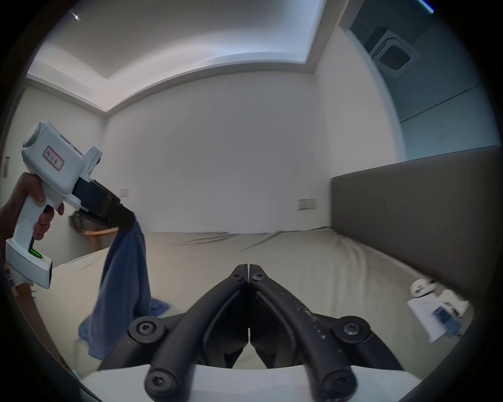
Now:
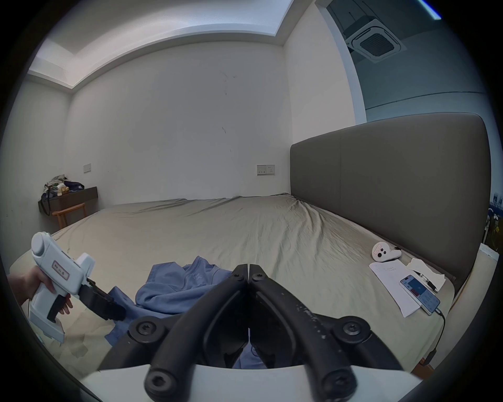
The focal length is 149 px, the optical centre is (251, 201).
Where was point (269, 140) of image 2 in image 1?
[308, 174]
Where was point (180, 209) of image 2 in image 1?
[224, 244]
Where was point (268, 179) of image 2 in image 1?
[308, 213]
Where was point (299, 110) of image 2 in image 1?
[336, 142]
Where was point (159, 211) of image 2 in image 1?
[201, 245]
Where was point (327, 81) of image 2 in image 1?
[363, 113]
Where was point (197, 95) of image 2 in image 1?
[235, 129]
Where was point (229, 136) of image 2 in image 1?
[269, 171]
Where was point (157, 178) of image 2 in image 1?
[197, 210]
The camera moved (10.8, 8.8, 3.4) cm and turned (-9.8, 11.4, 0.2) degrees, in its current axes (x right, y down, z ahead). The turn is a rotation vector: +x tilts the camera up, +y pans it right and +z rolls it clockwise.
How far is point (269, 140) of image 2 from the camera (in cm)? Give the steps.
Match in image 1: (308, 174)
Lens distortion: small
With the camera's turn undone = (308, 174) rotated by (9.8, -11.4, -0.2) degrees = (278, 149)
Parallax in x = 278 − 269 = 9 px, too small to triangulate
Depth by eye ≈ 137.3 cm
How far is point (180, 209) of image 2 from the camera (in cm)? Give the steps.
Match in image 1: (224, 244)
Lens distortion: too large to triangulate
Depth by eye ≈ 104.1 cm
